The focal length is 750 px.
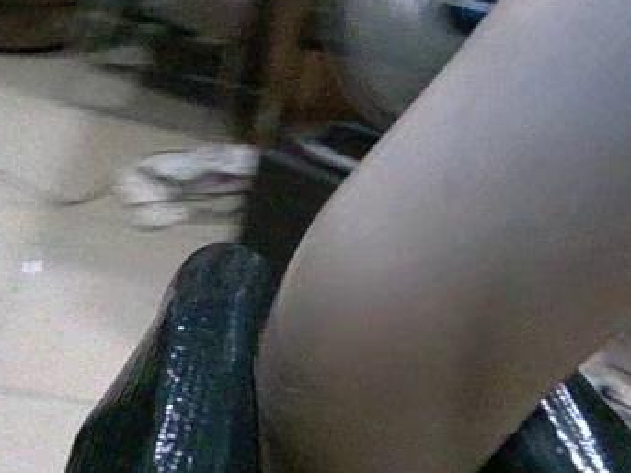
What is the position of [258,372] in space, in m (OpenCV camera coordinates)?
(-0.005, 0.012, 0.067)

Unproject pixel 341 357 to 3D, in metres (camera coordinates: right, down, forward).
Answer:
(0.002, 0.010, 0.060)

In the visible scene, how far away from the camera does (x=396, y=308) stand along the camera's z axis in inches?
2.26

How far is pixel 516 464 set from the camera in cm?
6.0

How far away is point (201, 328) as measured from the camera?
0.219 ft

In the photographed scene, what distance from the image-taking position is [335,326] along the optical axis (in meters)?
0.060

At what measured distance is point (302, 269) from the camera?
0.064m

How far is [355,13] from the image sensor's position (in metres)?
1.116

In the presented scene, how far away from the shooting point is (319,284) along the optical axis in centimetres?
6.1

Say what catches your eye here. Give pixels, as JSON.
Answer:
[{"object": "dustpan handle", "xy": [547, 194]}]

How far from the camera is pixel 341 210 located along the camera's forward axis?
63mm
